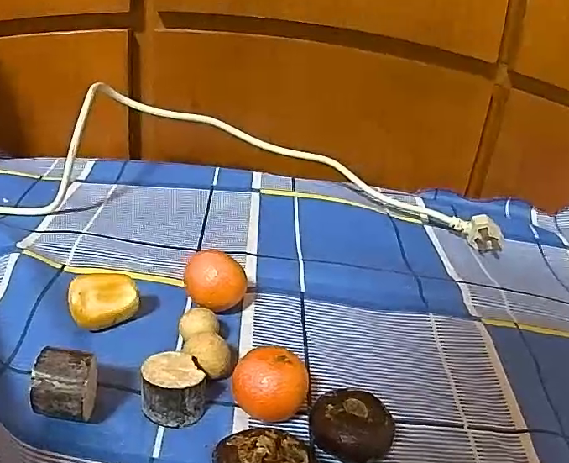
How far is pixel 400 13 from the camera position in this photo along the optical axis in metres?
0.493

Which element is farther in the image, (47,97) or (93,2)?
(47,97)

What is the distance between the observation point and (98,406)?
240 millimetres

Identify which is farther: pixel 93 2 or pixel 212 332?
pixel 93 2

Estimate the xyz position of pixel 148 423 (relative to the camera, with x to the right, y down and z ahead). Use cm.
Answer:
(-6.7, 9.4, 23.7)

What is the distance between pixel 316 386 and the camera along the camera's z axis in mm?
281

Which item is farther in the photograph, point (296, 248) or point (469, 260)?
point (469, 260)

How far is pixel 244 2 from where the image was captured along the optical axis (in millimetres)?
486

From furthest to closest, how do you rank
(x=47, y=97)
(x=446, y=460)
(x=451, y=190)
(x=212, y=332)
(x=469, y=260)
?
1. (x=451, y=190)
2. (x=47, y=97)
3. (x=469, y=260)
4. (x=212, y=332)
5. (x=446, y=460)

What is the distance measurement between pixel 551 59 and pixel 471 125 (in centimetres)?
13.1

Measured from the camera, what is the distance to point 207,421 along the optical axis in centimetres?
24.6

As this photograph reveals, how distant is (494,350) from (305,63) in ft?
1.098

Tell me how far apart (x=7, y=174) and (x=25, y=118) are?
9.0 centimetres

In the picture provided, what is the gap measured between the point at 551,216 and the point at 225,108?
408mm

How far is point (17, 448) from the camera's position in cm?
20.0

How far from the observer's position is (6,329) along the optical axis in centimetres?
27.4

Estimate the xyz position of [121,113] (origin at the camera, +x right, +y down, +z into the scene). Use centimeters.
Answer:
(-17.0, -13.3, 53.2)

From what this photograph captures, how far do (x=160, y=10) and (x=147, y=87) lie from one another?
87mm

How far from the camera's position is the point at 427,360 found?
0.320 metres

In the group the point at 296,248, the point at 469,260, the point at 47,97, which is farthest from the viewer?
the point at 47,97

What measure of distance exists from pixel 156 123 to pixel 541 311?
42.3 cm

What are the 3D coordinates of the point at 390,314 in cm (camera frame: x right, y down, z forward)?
(7.6, 5.6, 35.8)

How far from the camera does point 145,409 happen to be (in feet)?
0.785
